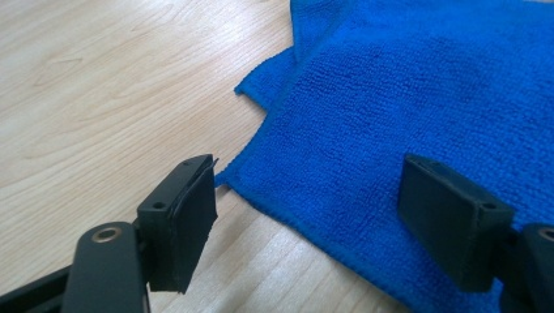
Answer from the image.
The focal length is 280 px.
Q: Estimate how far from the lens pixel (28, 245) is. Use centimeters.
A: Its depth is about 12.2cm.
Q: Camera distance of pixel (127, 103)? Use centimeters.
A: Roughly 16.0cm.
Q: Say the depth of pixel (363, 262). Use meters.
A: Its depth is about 0.106m.
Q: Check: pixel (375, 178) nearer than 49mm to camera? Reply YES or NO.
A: NO
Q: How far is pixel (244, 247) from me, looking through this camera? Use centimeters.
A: 11.5cm, roughly.
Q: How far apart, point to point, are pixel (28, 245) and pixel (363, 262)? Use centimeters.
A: The distance is about 14.1cm.
